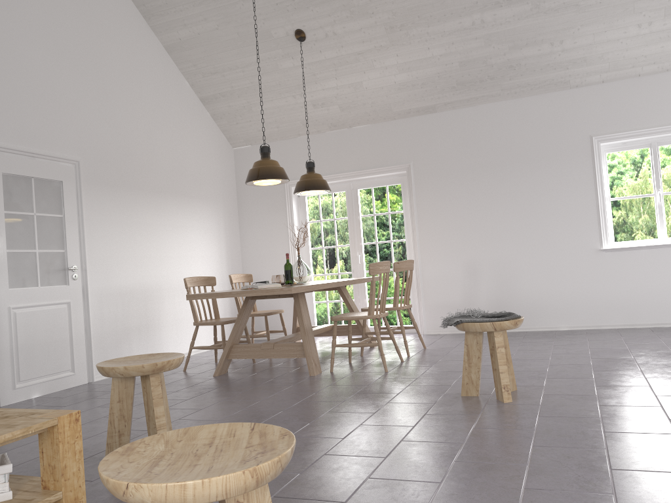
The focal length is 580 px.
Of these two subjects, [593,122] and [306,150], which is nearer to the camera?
[593,122]

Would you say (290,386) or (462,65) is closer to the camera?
(290,386)

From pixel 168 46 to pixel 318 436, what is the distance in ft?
17.5

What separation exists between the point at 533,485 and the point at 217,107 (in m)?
6.33

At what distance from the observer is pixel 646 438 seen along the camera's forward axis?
2.59m

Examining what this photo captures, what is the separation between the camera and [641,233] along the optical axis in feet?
20.7

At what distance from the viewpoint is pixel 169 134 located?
22.1 feet

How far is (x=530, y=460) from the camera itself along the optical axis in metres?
2.42

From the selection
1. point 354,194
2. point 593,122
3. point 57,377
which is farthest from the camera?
point 354,194

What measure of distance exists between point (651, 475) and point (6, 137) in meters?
4.98

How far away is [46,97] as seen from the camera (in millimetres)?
5164

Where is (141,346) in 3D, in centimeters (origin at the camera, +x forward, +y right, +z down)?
(600, -201, 98)

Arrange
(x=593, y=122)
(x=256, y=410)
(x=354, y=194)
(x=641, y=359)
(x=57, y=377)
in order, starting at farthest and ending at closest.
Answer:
(x=354, y=194) → (x=593, y=122) → (x=57, y=377) → (x=641, y=359) → (x=256, y=410)

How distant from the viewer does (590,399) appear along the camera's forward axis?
3348mm

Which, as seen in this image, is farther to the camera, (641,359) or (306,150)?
(306,150)

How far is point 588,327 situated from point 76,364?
5.20 m

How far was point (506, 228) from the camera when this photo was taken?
262 inches

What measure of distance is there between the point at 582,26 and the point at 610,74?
71 centimetres

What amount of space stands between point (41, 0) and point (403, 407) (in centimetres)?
472

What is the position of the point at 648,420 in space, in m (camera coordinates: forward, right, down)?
(2.86, 1.54, 0.83)

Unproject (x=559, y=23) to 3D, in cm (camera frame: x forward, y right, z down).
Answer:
(578, 223, -226)

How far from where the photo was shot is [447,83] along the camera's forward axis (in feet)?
21.6

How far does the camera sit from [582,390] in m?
3.57
